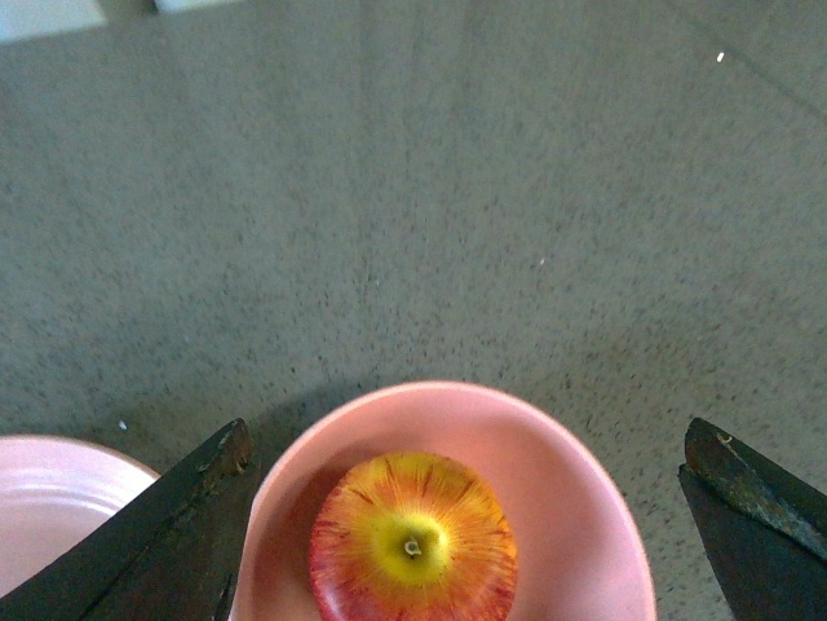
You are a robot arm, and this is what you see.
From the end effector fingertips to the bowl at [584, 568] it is 11 centimetres.
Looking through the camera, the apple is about 16 centimetres away.
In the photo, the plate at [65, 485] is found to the left of the gripper.
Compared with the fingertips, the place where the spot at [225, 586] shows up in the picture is lower.
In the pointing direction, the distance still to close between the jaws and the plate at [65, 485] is 7 centimetres.
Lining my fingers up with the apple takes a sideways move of 1 centimetre to the left.
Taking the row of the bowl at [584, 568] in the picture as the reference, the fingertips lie above it.
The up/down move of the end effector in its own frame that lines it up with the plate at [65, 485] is 9 centimetres down.
